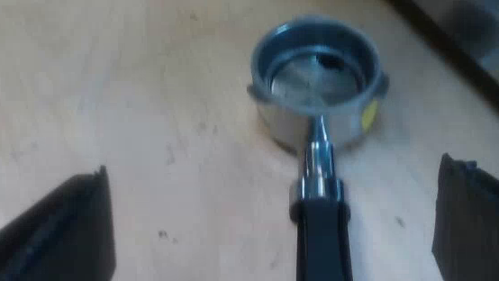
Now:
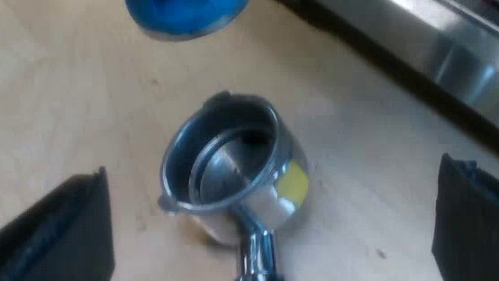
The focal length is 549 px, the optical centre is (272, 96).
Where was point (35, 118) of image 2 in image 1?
[73, 37]
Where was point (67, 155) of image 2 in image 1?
[102, 80]
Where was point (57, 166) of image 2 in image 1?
[92, 89]
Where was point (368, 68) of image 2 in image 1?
[411, 40]
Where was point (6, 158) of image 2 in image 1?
[42, 73]
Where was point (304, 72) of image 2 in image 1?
hidden
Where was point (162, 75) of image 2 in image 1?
[203, 12]
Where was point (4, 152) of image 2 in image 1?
[41, 67]
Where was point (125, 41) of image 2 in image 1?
out of view
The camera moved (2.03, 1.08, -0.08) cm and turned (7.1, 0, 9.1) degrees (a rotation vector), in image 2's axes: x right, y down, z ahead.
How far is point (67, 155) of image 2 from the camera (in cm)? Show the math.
In image 1: (102, 80)
Lens distortion: small
Corrected for the turn = (102, 80) rotated by (-7.1, 0, -9.1) degrees = (106, 175)
Disparity in x = 106 − 67 = 39 px
Pixels from centre = 106 − 272 = -166 px
Depth = (focal length × move right − pixels from centre × move ahead) / disparity = (549 × 2.03 − (-166) × (-0.08)) / 39 = (1114.47 − 13.28) / 39 = 1101.19 / 39 = 28.2 cm
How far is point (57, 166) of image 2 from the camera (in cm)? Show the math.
In image 1: (92, 89)
Lens distortion: small
Corrected for the turn = (92, 89) rotated by (-7.1, 0, -9.1) degrees = (97, 186)
Disparity in x = 97 − 57 = 40 px
Pixels from centre = 97 − 272 = -175 px
Depth = (focal length × move right − pixels from centre × move ahead) / disparity = (549 × 2.03 − (-175) × (-0.08)) / 40 = (1114.47 − 14) / 40 = 1100.47 / 40 = 27.5 cm
